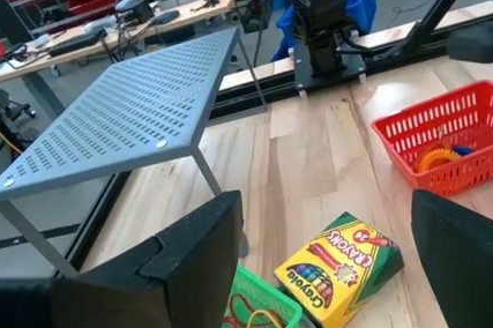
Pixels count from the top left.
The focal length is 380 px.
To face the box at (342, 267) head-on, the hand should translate 31 mm to the right and 161 mm down.
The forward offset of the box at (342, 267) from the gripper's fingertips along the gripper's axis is 179 mm.
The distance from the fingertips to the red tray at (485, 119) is 416 mm.
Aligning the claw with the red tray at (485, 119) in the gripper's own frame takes 222 mm to the right and 72 mm down.
